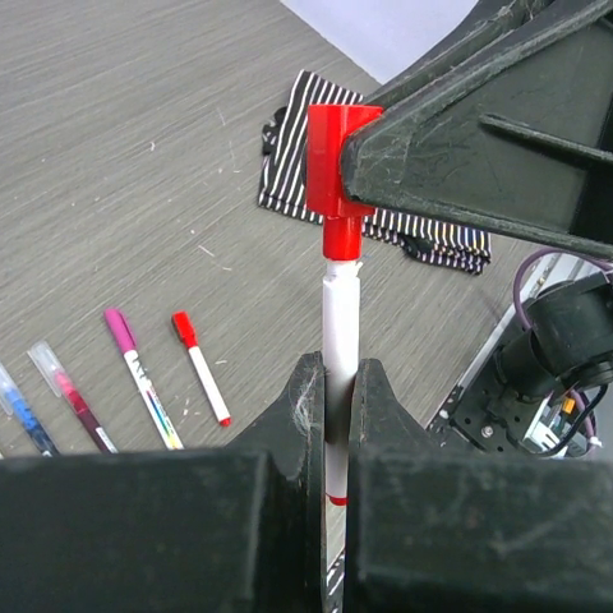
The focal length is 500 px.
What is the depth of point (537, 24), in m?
0.115
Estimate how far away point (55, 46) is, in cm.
53.5
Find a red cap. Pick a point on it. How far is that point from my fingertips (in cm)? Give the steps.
Where the fingertips would meet: at (333, 365), depth ≈ 14.9 cm
Red cap: at (331, 121), depth ≈ 10.4 cm
Ahead = object depth - fingertip depth = 10.4 - 14.9 = -4.5 cm
Right of the fingertips ≈ 0.0 cm
Down from the fingertips ≈ -5.6 cm
Distance = √(ahead² + right² + down²) = √((-4.5)² + 0.0² + (-5.6)²) = 7.2 cm
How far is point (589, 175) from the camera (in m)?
0.131
